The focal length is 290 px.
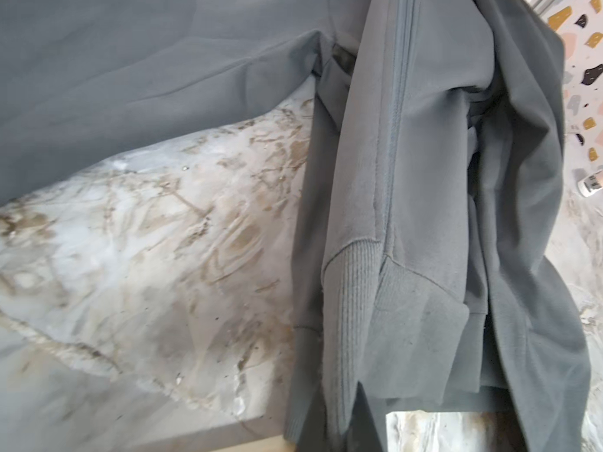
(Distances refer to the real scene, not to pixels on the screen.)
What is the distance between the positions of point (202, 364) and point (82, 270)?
8.0 cm

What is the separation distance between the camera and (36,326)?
156 millimetres

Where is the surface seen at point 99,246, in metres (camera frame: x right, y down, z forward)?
(-0.111, 0.011, 0.178)

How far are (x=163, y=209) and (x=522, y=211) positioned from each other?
0.292 metres

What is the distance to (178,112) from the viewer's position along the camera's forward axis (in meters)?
0.219

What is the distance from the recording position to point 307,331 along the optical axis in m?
0.195

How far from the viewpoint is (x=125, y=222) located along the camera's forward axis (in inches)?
7.36

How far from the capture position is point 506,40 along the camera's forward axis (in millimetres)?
262

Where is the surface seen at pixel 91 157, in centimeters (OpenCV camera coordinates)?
(-12.4, -3.8, 19.2)

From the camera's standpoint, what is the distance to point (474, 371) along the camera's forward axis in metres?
0.203

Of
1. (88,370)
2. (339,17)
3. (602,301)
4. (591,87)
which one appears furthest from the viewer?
(591,87)

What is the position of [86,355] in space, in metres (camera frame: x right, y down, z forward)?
(-0.106, 0.061, 0.157)

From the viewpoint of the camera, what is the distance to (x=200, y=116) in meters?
0.227

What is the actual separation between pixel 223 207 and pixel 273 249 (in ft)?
0.145

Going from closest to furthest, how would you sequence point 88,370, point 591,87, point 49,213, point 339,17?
point 88,370, point 49,213, point 339,17, point 591,87

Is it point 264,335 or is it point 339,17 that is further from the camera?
point 339,17

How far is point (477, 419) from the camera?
0.704ft

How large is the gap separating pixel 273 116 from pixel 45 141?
14.6cm

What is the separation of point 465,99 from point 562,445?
0.963 ft

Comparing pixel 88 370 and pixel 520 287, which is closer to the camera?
pixel 88 370

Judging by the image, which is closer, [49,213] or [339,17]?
[49,213]

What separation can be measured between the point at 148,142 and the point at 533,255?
31.7 cm

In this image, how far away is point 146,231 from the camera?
0.620 ft
